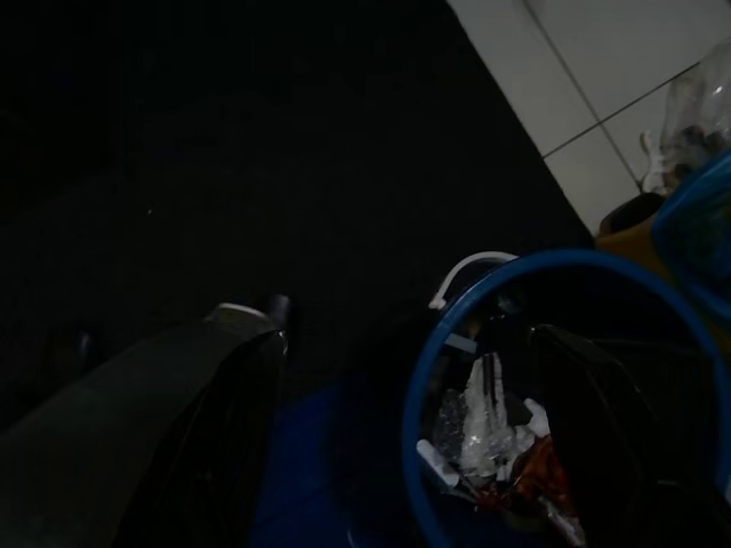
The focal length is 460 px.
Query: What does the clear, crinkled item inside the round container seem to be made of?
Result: It seems to be made of thin, clear plastic.
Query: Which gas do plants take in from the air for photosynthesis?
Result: Carbon dioxide
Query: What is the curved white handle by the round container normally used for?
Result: It is normally used for lifting and carrying something.
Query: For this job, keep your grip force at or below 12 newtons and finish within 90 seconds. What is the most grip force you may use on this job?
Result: 12 newtons
Query: Please give distance of the surface at (234, 172) from the surface at (360, 112).
Result: My estimate is 188 mm.
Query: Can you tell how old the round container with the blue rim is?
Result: No, the photo can't show that.
